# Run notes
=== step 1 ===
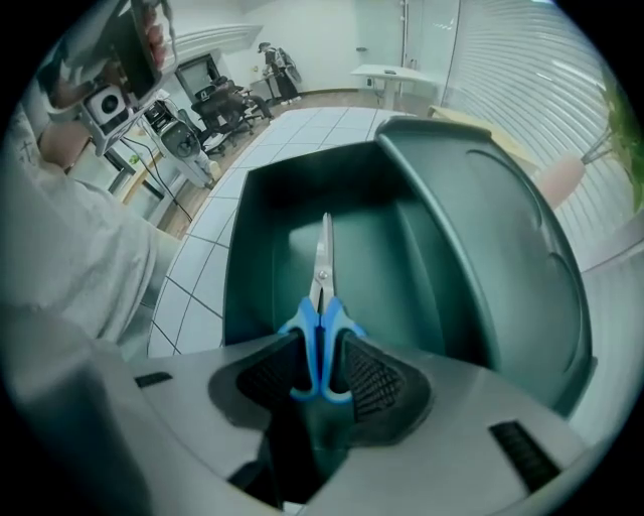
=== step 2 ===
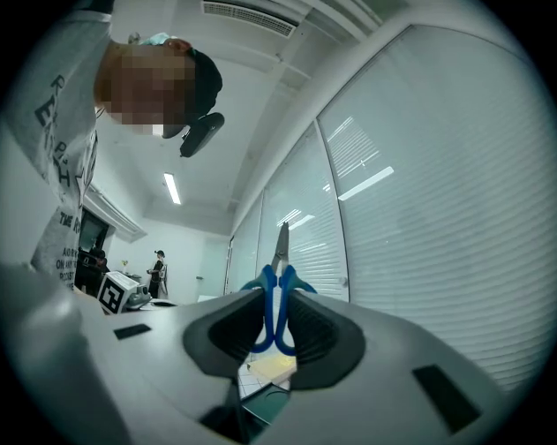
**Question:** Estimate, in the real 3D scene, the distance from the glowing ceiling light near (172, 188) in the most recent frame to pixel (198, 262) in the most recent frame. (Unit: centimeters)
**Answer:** 240.9

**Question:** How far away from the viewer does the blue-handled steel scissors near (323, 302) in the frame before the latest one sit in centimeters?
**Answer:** 11.3

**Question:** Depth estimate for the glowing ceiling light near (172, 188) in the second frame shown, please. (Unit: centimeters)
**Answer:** 259.1

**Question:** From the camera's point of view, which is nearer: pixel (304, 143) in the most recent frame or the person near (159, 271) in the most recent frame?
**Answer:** pixel (304, 143) in the most recent frame

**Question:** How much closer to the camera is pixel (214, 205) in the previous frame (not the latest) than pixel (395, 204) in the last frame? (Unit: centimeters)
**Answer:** 17.0

